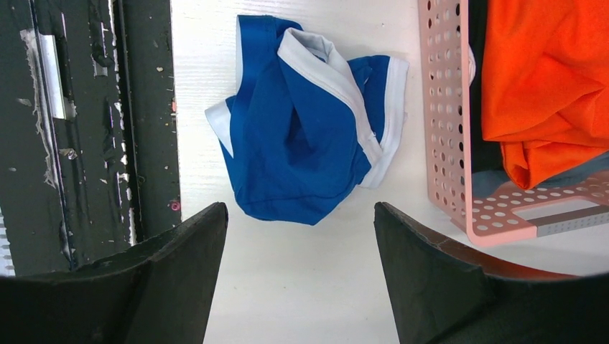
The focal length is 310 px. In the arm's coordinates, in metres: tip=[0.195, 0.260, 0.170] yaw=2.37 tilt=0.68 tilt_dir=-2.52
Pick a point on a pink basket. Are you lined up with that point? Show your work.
Pink basket: at (485, 216)
Spot straight below the gripper: (283, 167)
Gap right in the image ≈ 0.187 m
Gap up in the image ≈ -0.054 m
Image right, in the arm's axes = (cos(yaw), sin(yaw)) = (cos(2.37), sin(2.37)) = (-0.717, 0.697)
Image up, in the arm's axes = (-sin(yaw), cos(yaw)) = (-0.697, -0.717)
Move = gap right * image right + gap up * image up = 0.187 * (-0.717, 0.697) + (-0.054) * (-0.697, -0.717) = (-0.096, 0.169) m
New position = tip + move = (0.195, 0.260) + (-0.096, 0.169) = (0.099, 0.429) m
Length of the move = sqrt((-0.096)^2 + 0.169^2) = 0.194 m
Lined up (within 0.02 m)? 0.194 >= 0.02, so no
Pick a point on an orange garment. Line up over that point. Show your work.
Orange garment: at (546, 49)
Spot straight below the gripper: (283, 167)
Gap right in the image ≈ 0.191 m
Gap up in the image ≈ 0.089 m
Image right, in the arm's axes = (cos(yaw), sin(yaw)) = (cos(2.37), sin(2.37)) = (-0.717, 0.697)
Image up, in the arm's axes = (-sin(yaw), cos(yaw)) = (-0.697, -0.717)
Move = gap right * image right + gap up * image up = 0.191 * (-0.717, 0.697) + 0.089 * (-0.697, -0.717) = (-0.199, 0.069) m
New position = tip + move = (0.195, 0.260) + (-0.199, 0.069) = (-0.004, 0.329) m
Length of the move = sqrt((-0.199)^2 + 0.069^2) = 0.211 m
Already lined up (within 0.02 m)? 0.211 >= 0.02, so no
